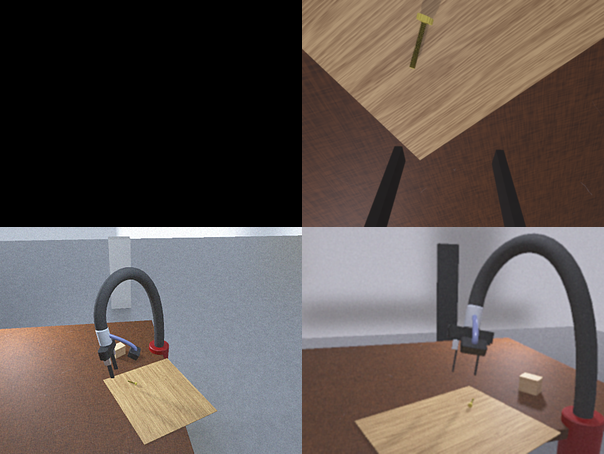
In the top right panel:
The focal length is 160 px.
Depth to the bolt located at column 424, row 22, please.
11.7 cm
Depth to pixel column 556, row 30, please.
14.2 cm
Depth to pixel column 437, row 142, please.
16.9 cm
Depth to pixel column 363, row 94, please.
13.8 cm
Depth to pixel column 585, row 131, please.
20.1 cm
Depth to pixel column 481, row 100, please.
15.8 cm
